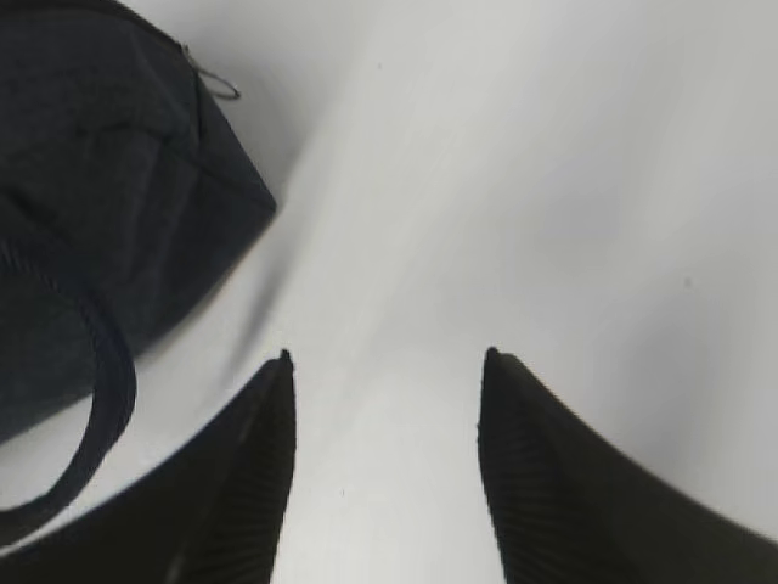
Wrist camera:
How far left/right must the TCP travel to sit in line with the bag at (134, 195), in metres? 0.093 m to the left, roughly.
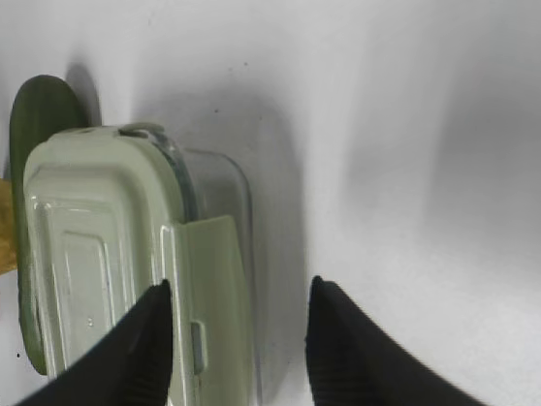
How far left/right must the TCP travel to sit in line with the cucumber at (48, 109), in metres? 0.094 m to the left, roughly.
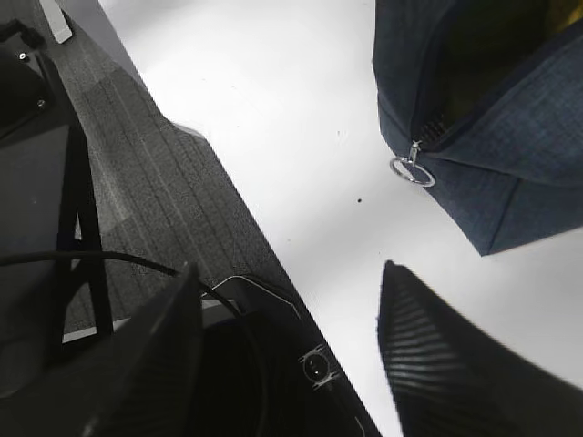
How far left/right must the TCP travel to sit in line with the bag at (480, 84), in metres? 0.141 m to the right, roughly.
